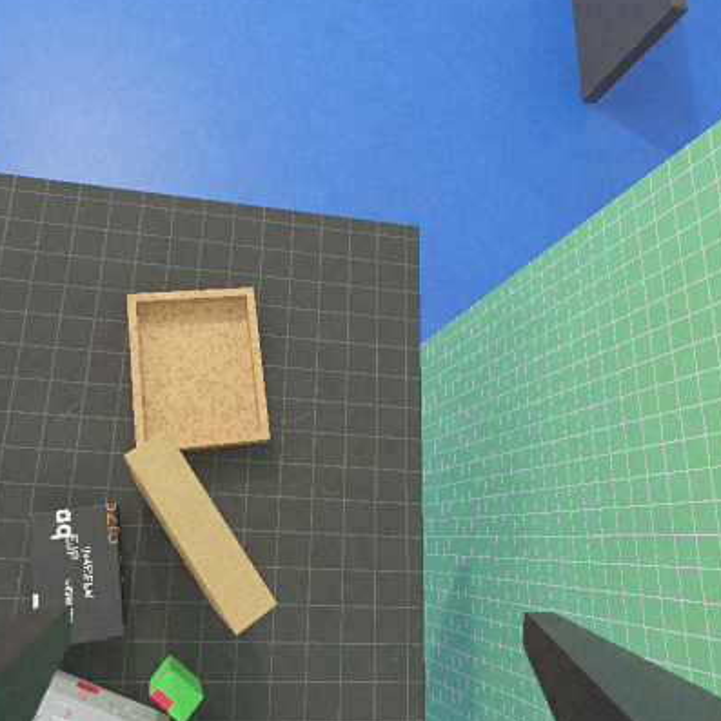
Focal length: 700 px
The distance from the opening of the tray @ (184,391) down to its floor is 1.3 cm.
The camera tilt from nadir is 21 degrees.
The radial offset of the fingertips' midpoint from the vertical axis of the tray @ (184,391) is 13.9 cm.
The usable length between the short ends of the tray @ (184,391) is 10.5 cm.
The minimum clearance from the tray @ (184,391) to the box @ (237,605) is 0.7 cm.
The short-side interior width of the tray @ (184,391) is 8.2 cm.
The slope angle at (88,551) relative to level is 0 degrees.
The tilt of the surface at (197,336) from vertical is 90 degrees.
